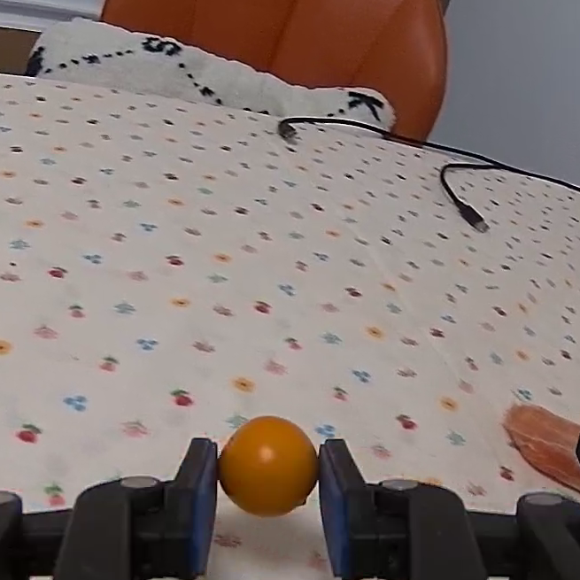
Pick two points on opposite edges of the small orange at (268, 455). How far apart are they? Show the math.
Real size ≈ 2.3 cm
Edge pixels: (268, 416), (268, 516)
Size in the image = 516 - 416 = 100 px
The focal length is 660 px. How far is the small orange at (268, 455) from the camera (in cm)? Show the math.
Distance = focal length * real size / size in the image = 660 * 2.3 / 100 = 15.2 cm
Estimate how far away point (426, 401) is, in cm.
26.7
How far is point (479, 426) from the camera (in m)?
0.26
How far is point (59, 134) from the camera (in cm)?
37.0
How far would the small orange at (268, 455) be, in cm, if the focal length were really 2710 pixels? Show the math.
Distance = focal length * real size / size in the image = 2710 * 2.3 / 100 = 62.3 cm
